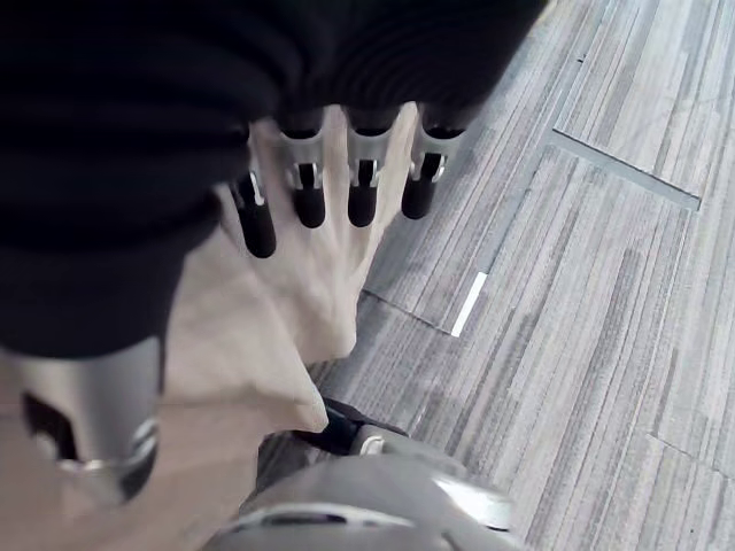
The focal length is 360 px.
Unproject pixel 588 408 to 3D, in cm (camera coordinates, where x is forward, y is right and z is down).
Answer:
(56.8, 36.1, 17.7)

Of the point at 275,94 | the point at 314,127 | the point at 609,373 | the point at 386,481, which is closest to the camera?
the point at 275,94

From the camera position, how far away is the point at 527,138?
658mm

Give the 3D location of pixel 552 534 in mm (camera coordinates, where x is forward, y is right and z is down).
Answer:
(536, 288, 355)

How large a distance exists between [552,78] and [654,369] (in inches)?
21.83

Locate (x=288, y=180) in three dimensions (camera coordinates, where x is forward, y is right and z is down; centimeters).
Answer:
(17.6, -3.4, -5.6)

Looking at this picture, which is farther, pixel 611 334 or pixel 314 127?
pixel 611 334

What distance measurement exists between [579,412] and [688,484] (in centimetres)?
19.6

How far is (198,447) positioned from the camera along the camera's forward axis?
0.642 feet

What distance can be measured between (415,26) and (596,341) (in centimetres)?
66.2

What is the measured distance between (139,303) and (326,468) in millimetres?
189

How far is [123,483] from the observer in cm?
8.3

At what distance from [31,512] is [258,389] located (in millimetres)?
103

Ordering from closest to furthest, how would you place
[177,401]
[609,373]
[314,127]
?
[314,127] < [177,401] < [609,373]

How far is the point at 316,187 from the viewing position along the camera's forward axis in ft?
0.530

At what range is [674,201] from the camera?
653mm

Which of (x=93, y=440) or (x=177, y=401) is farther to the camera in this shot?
(x=177, y=401)

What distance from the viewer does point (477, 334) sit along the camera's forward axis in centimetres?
58.2

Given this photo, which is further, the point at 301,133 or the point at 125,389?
the point at 301,133

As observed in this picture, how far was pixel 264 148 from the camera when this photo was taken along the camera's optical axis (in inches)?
6.48

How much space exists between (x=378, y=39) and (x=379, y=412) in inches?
21.12

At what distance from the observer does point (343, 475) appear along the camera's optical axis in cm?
20.8

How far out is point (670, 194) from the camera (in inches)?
25.82
